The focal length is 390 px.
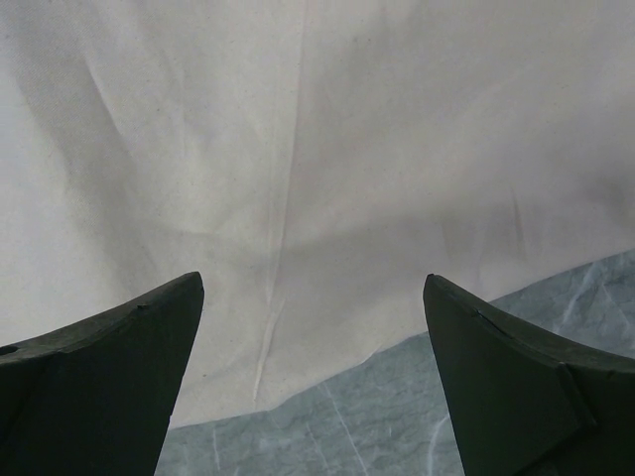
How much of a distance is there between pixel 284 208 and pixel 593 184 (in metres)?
0.165

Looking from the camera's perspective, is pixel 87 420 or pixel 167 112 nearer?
pixel 87 420

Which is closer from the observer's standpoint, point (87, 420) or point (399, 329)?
point (87, 420)

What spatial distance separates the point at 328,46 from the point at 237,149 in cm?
7.6

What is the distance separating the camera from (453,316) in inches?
4.53

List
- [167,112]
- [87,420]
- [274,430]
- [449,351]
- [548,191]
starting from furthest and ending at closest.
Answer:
[274,430] → [167,112] → [548,191] → [449,351] → [87,420]

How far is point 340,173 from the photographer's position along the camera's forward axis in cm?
21.8

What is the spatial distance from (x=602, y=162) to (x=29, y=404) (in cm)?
24.3

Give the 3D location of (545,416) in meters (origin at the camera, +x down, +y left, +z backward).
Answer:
(0.032, -0.038, -0.067)

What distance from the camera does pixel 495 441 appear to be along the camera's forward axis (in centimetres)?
8.7

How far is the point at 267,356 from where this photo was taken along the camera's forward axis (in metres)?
0.231

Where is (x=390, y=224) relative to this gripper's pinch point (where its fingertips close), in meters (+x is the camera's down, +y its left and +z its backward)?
(-0.025, -0.041, -0.068)

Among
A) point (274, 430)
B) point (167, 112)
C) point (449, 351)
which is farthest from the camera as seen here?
point (274, 430)

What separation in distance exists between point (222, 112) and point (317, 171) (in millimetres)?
65

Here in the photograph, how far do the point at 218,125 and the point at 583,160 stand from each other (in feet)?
0.651

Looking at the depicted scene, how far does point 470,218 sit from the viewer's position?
21.0 cm

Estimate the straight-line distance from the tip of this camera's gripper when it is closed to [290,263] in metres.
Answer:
0.080

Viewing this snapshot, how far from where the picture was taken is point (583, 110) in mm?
195

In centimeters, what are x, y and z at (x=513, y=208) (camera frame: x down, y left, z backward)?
(-1.5, -10.0, -20.7)

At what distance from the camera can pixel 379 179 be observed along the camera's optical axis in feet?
0.706

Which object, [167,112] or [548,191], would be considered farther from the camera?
[167,112]

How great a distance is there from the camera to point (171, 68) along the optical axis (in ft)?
0.738

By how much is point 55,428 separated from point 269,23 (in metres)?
0.210

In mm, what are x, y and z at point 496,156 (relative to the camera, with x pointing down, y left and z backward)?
(-42, -90, -205)

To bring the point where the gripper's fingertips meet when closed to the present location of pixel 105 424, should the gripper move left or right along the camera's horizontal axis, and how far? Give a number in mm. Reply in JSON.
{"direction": "left", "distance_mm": 44}

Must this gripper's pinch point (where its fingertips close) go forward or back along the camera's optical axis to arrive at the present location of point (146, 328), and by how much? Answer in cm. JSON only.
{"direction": "back", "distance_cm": 4.5}

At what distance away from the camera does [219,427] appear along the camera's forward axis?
0.260m
